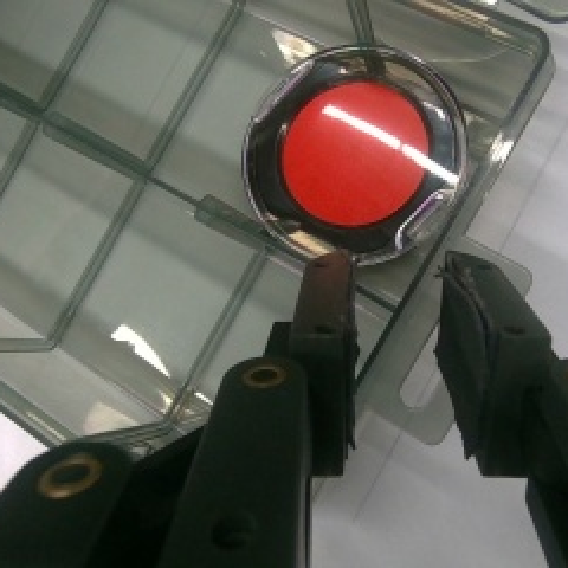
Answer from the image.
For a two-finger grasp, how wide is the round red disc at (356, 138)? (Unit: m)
0.038
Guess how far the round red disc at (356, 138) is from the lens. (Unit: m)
0.137
